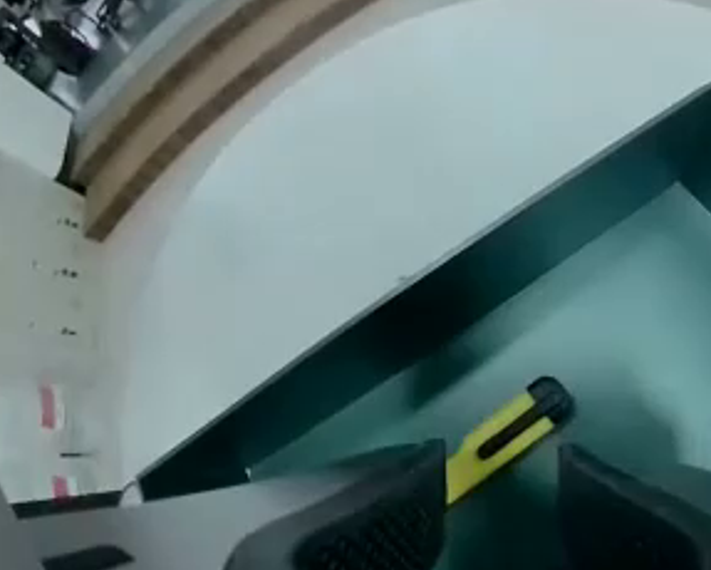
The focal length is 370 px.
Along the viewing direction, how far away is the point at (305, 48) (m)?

1.558m

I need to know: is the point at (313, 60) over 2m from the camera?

No

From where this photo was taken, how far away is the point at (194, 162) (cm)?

169.4cm

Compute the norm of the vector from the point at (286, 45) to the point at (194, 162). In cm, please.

63.4cm

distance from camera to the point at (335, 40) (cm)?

149.8cm

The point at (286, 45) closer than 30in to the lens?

No

